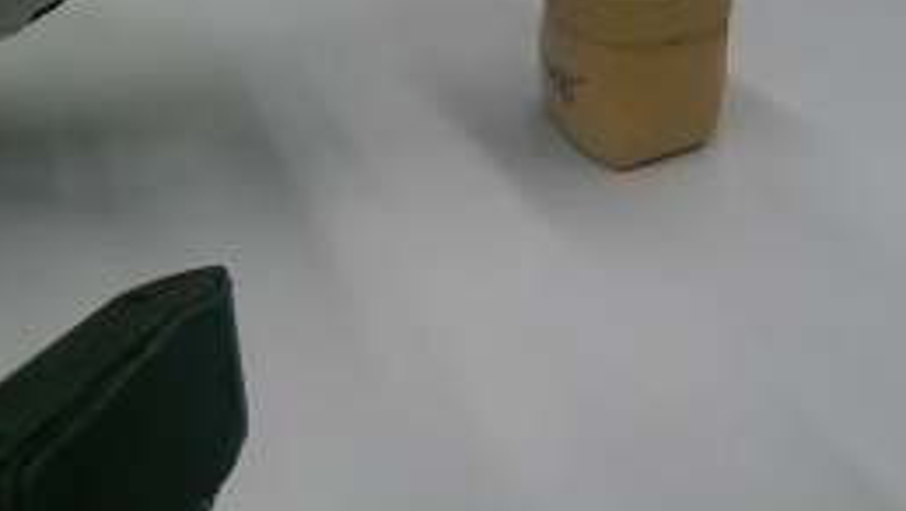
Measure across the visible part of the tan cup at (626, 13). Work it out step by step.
Actual span ≈ 7.2 cm
Edge pixels: (544, 20), (732, 6)
Apparent span = √((732 - 544)² + (20 - 6)²) = 189 px
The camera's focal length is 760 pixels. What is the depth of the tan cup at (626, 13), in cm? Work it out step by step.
Distance = focal length × actual span / apparent span = 760 × 7.2 / 189 = 29.0 cm
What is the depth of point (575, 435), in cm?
22.4
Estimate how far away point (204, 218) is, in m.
0.31
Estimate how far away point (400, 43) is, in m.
0.41
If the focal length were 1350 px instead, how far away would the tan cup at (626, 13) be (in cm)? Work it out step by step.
Distance = focal length × actual span / apparent span = 1350 × 7.2 / 189 = 51.4 cm
